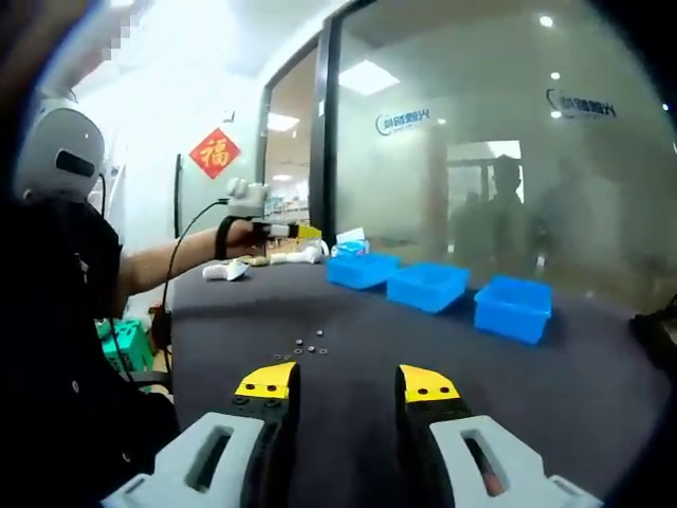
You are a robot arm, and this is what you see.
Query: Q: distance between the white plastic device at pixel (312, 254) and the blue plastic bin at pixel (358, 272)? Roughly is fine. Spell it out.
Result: thirty-two centimetres
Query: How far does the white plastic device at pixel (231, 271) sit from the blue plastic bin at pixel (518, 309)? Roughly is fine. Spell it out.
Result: sixty-two centimetres
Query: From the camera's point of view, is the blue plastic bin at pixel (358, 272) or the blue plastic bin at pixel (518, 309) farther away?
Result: the blue plastic bin at pixel (358, 272)
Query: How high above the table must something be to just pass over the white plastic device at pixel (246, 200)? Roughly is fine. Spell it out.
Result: twenty-two centimetres
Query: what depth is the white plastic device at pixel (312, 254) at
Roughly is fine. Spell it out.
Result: seventy-six centimetres
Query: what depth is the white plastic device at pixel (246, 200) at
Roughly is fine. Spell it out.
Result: thirty-five centimetres
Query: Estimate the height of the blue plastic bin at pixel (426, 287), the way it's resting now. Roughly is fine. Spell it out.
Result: five centimetres
